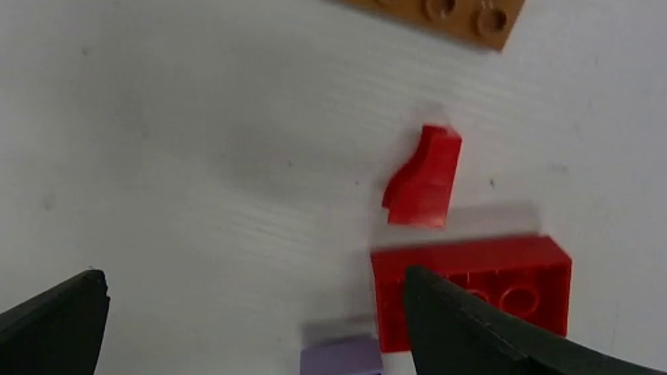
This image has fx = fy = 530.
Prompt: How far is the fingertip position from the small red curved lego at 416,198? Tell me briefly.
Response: My estimate: 62mm.

